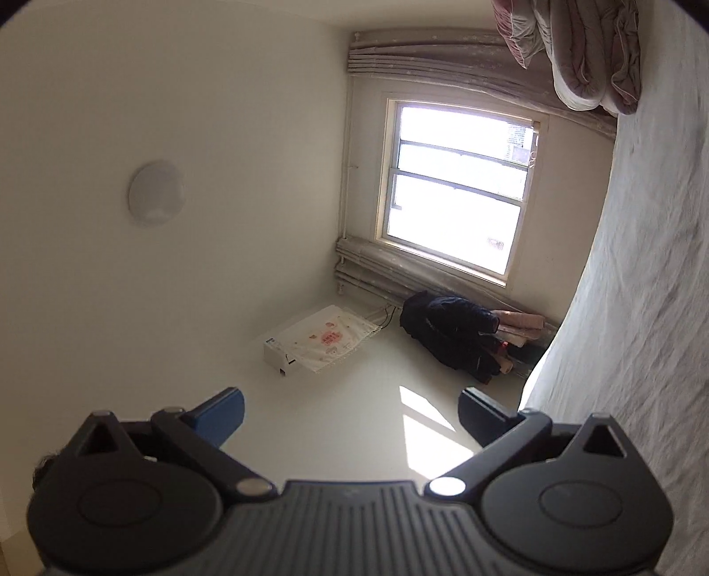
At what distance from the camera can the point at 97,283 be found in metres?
1.501

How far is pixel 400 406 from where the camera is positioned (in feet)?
7.734

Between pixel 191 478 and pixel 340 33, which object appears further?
pixel 340 33

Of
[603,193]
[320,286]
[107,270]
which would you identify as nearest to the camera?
[107,270]

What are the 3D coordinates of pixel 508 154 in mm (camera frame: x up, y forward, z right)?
(1264, 2233, 1273)

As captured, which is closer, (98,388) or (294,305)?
(98,388)

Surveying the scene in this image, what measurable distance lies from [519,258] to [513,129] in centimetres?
106.1

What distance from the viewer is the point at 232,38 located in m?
1.507

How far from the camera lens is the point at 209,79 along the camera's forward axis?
1.549 metres

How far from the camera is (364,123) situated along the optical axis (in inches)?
108.00

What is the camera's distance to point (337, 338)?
2.700 metres

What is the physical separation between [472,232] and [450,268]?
1.238 ft

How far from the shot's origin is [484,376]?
249.4cm

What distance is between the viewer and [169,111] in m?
1.457

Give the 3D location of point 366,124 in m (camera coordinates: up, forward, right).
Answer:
(1.746, 2.742, 0.158)

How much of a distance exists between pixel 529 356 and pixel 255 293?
2.330 meters

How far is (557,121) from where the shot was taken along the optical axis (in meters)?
1.726

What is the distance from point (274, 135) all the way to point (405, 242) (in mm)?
1610

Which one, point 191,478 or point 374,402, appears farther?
point 374,402

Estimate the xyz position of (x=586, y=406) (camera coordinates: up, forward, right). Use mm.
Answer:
(-173, 478, 436)

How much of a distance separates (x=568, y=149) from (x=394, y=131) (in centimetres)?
157.0

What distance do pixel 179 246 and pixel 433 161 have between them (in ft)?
7.162

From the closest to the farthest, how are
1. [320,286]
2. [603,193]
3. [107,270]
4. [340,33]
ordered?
[107,270] < [603,193] < [340,33] < [320,286]
